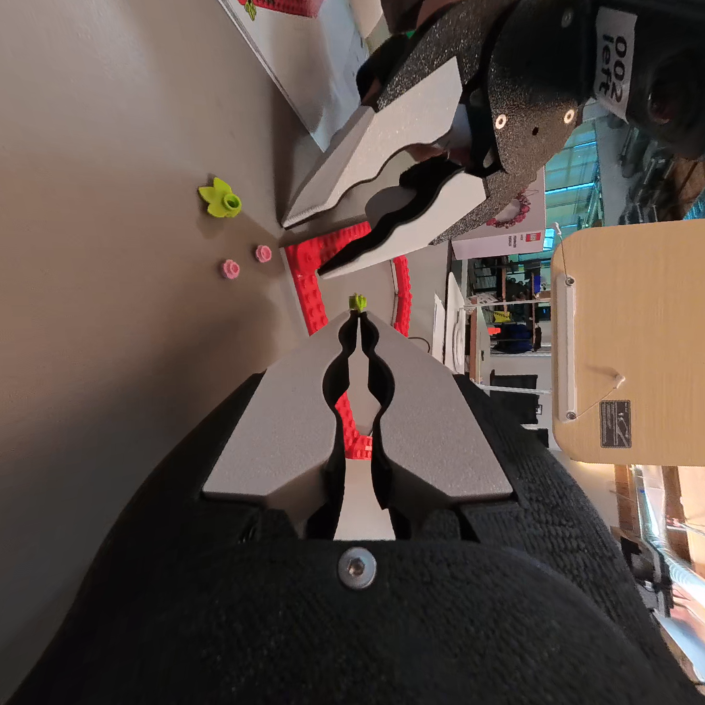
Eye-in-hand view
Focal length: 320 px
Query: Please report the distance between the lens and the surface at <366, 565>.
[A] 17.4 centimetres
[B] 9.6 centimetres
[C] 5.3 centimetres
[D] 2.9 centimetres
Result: C
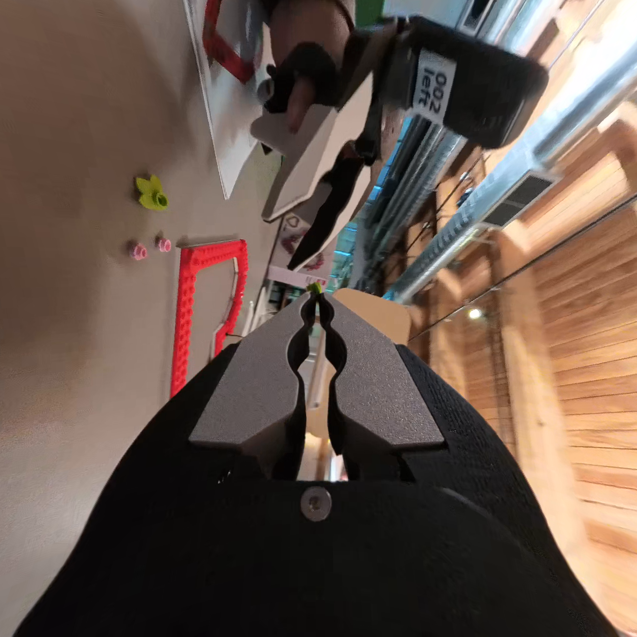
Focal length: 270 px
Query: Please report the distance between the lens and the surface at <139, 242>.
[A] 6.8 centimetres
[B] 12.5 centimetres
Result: B
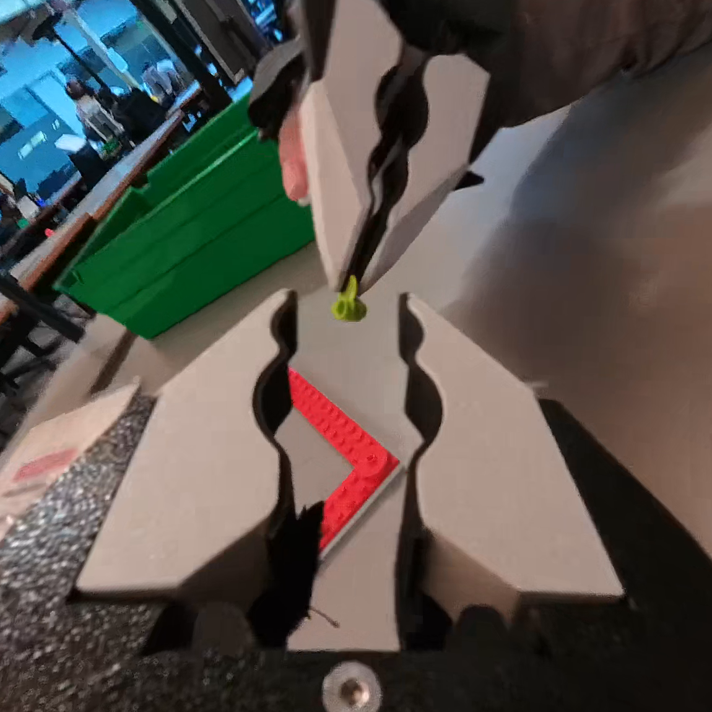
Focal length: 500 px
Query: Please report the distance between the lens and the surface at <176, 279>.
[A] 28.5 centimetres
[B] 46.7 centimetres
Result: B
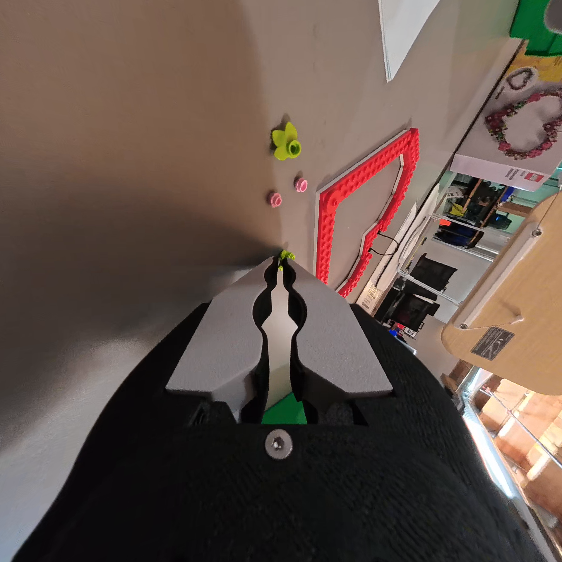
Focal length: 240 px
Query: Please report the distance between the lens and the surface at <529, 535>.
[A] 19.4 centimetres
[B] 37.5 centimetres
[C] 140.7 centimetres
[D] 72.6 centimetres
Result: B
